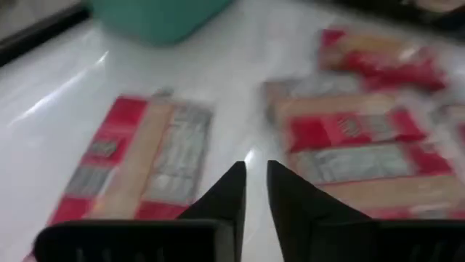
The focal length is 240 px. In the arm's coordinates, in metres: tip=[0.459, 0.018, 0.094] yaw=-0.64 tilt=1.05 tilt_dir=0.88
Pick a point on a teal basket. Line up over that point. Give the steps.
Teal basket: at (160, 21)
Going straight down, the gripper lands at: (235, 236)
Offset right in the image ≈ -0.097 m
Offset up in the image ≈ 0.231 m
Image right, in the arm's axes = (cos(yaw), sin(yaw)) = (cos(-0.64), sin(-0.64)) = (0.802, -0.597)
Image up, in the arm's axes = (-sin(yaw), cos(yaw)) = (0.597, 0.802)
Move = offset right × image right + offset up × image up = -0.097 × (0.802, -0.597) + 0.231 × (0.597, 0.802) = (0.060, 0.243) m
Target = tip + move = (0.459, 0.018) + (0.060, 0.243) = (0.519, 0.261) m
Length of the move = √(0.060² + 0.243²) = 0.250 m
Lined up to begin with (within 0.02 m)? 0.250 ≥ 0.02, so no
